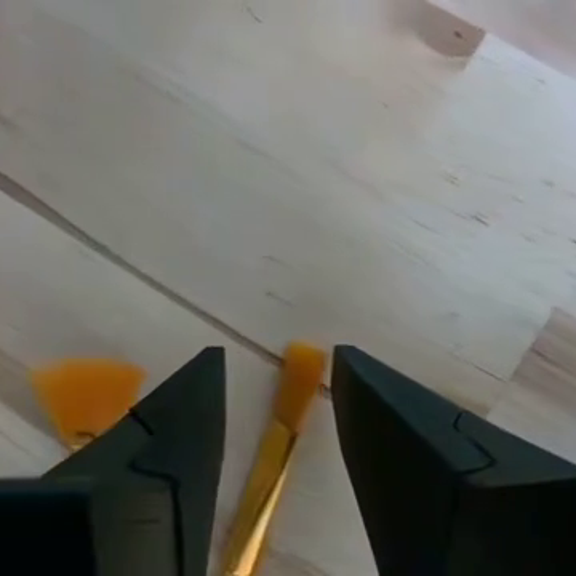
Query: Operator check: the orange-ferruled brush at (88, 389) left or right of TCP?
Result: left
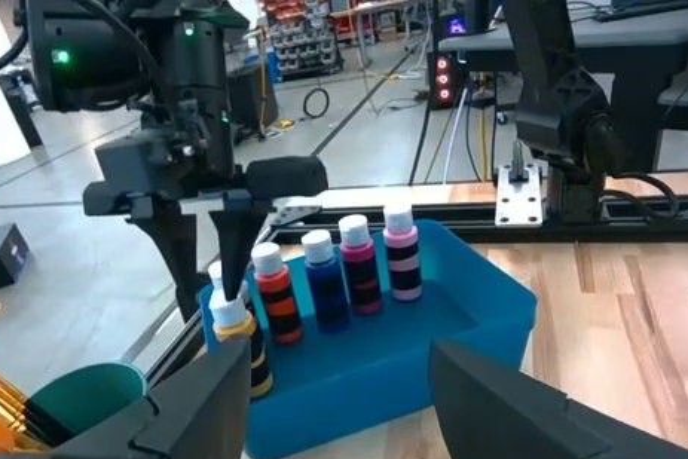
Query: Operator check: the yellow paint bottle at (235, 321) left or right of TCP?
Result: left
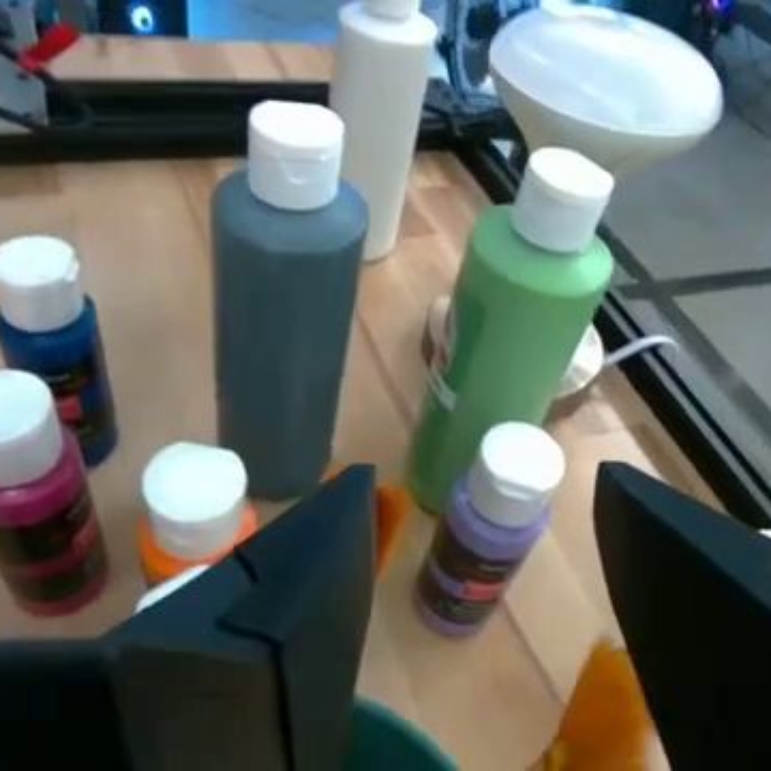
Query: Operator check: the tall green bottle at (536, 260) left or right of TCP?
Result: right
